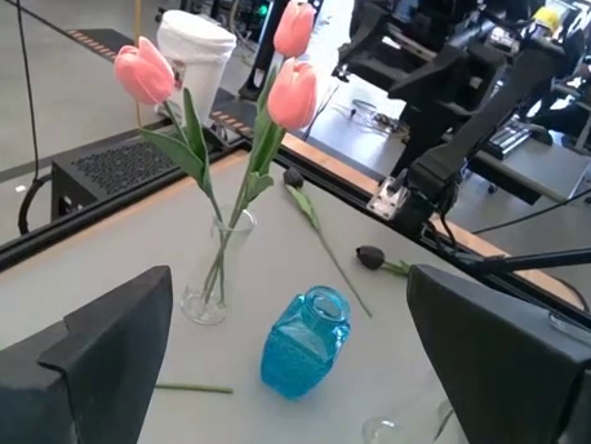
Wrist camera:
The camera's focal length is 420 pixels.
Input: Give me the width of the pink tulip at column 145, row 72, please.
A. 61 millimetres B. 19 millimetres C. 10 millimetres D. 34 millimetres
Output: D
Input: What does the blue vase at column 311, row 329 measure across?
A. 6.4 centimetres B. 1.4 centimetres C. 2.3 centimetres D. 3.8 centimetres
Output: A
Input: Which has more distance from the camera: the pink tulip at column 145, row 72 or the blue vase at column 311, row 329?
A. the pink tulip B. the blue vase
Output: B
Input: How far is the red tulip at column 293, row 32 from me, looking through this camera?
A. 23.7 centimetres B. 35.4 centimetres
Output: B
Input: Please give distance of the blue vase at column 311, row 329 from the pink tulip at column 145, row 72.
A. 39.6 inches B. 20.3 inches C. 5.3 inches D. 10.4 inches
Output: D
